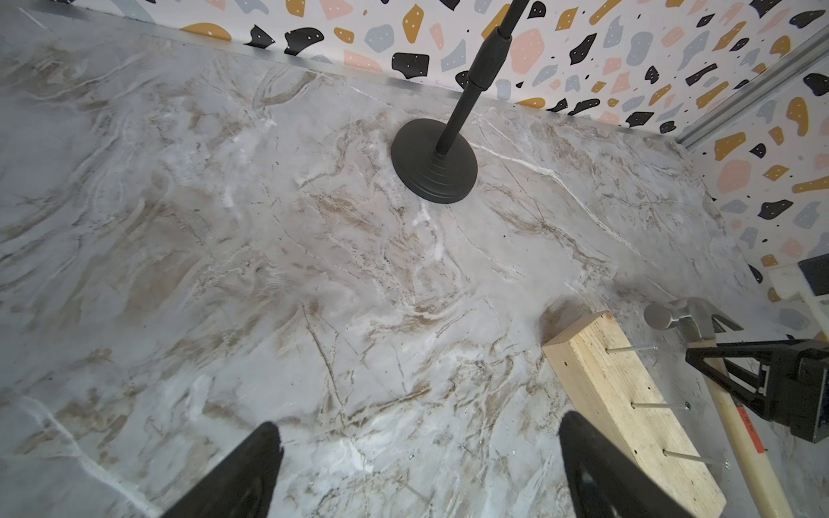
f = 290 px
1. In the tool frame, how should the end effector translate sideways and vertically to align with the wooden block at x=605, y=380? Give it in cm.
19.4 centimeters right, 13.4 centimeters down
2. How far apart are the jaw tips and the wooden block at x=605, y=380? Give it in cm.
around 27.9 centimeters
